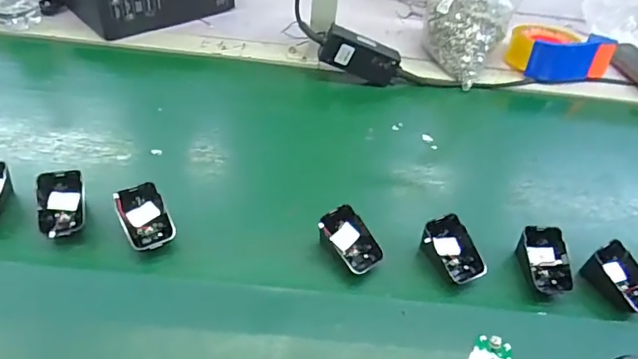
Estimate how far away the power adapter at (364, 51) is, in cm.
70.7
